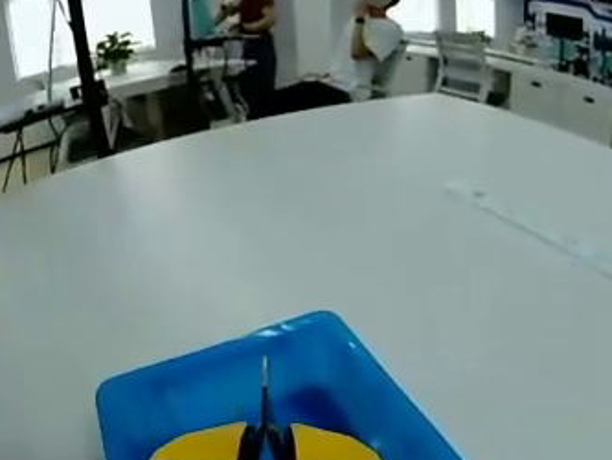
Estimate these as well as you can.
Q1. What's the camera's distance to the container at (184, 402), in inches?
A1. 7 inches

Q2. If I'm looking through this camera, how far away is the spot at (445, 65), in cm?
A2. 257 centimeters

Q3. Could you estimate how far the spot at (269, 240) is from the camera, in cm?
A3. 35 centimeters

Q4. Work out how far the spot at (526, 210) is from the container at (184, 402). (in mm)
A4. 406 millimeters

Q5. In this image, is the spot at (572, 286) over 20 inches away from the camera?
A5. no

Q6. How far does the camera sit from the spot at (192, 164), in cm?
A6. 54 centimeters

